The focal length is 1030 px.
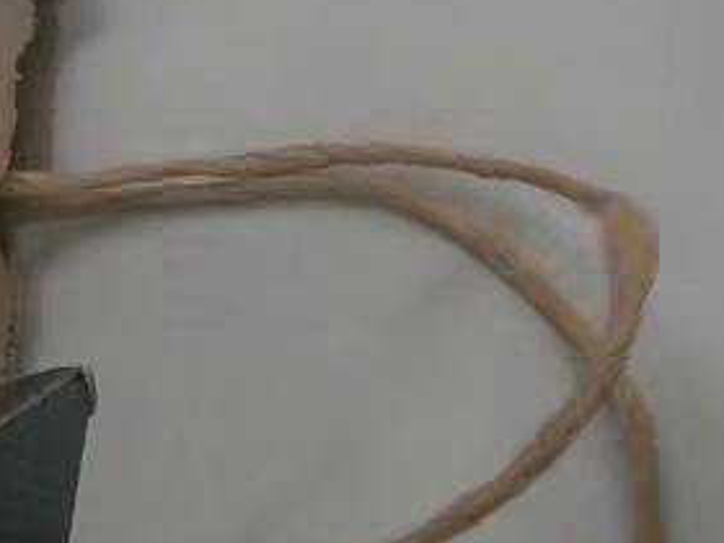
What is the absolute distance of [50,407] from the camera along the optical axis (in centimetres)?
8.7

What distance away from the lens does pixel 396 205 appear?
5.99 inches

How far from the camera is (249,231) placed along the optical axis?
0.508ft

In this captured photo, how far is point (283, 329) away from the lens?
146 millimetres

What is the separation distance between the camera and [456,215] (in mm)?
149

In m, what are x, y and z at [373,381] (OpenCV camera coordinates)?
(0.001, 0.015, 0.141)

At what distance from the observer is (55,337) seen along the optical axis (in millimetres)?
151

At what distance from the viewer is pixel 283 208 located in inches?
6.14

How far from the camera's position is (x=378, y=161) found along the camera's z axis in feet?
0.51

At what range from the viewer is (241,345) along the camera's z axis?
0.477 feet
